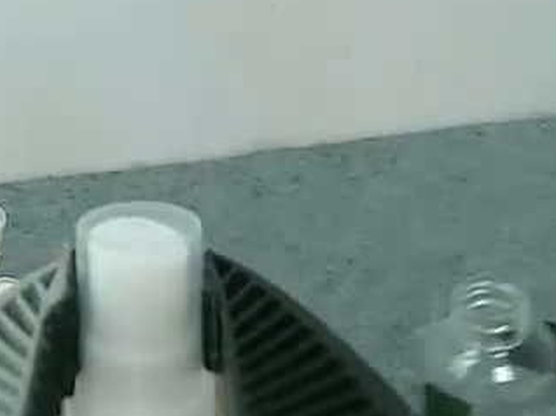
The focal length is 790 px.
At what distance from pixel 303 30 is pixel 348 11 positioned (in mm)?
38

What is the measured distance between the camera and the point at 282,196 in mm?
556

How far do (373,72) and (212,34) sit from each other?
5.96 inches

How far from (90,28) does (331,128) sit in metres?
0.237

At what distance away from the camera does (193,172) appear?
1.857 feet

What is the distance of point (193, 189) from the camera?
1.803 feet

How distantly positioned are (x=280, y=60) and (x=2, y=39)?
215 millimetres

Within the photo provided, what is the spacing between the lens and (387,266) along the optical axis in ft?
1.719

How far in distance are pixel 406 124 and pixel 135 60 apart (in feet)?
0.864

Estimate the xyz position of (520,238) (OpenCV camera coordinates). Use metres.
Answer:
(0.165, 0.020, 0.569)

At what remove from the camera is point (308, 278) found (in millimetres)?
503

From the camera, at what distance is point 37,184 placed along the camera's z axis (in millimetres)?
553

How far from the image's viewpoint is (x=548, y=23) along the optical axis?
0.697 meters

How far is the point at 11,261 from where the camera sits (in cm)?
49.4

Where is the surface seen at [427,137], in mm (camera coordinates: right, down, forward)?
(117, -56, 639)

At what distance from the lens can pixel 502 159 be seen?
628 mm

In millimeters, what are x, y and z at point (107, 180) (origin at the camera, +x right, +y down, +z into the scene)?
(-124, -19, 567)

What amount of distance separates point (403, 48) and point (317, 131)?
0.099m
